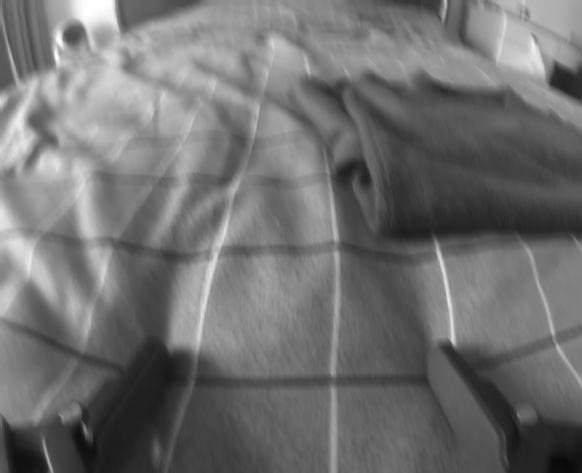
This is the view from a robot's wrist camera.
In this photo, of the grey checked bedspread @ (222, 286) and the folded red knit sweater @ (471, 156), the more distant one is the folded red knit sweater.
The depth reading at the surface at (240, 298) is 10.5 cm.
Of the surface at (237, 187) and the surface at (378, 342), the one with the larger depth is the surface at (237, 187).
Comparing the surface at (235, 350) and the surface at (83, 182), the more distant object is the surface at (83, 182).
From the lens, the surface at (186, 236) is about 12.5 cm away.
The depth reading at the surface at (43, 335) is 8.6 cm.
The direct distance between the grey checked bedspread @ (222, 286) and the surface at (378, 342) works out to 5.6 cm.
